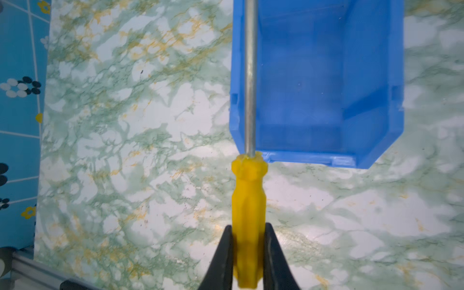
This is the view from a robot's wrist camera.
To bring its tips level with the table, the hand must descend 18.1cm.
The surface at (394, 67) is 11.0cm above the table.
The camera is 27.3cm above the table.
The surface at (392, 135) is 10.8cm above the table.
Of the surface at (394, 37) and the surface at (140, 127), the surface at (394, 37) is higher.
